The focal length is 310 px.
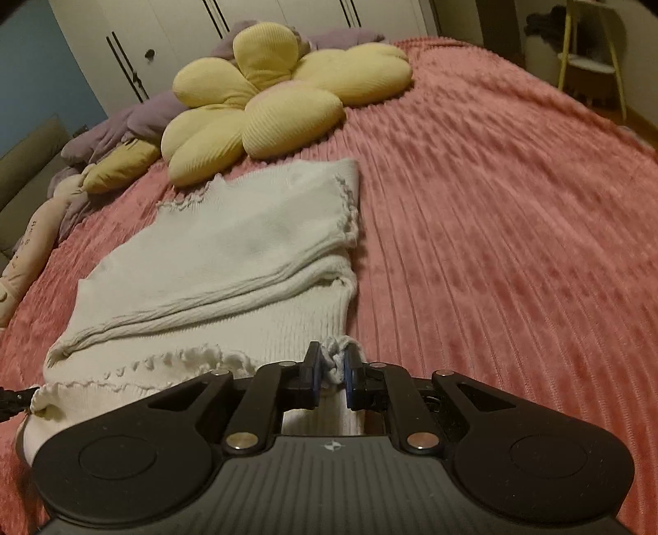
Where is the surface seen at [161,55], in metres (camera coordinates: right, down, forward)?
(-1.220, -1.581, 1.494)

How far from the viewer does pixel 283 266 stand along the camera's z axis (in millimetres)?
235

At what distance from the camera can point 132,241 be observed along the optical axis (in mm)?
397

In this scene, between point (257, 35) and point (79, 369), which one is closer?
point (79, 369)

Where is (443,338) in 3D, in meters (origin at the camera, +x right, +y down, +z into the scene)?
(0.060, 0.032, 0.157)

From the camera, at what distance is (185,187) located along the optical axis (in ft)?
1.493

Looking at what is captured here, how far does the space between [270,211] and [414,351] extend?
7.59 inches

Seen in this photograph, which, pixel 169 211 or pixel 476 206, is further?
pixel 169 211

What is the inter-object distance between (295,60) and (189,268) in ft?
1.932

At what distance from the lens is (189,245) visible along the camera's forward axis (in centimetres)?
31.5

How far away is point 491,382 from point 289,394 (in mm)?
101

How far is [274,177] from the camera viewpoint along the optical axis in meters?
0.328

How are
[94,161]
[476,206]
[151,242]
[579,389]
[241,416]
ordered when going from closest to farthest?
[241,416] → [579,389] → [476,206] → [151,242] → [94,161]

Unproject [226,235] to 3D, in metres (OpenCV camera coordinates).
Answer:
(-0.107, -0.044, 0.298)

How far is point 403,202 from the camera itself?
24.3cm

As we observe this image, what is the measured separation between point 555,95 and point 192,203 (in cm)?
53.2

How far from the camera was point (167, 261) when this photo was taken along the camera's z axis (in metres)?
0.312

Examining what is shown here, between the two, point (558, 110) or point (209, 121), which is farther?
point (209, 121)

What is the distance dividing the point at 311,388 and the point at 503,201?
0.201 metres

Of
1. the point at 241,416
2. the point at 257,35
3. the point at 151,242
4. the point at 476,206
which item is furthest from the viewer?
the point at 257,35

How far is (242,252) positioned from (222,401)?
0.679ft

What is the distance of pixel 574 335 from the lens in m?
0.124

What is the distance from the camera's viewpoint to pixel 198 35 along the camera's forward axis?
1433 millimetres
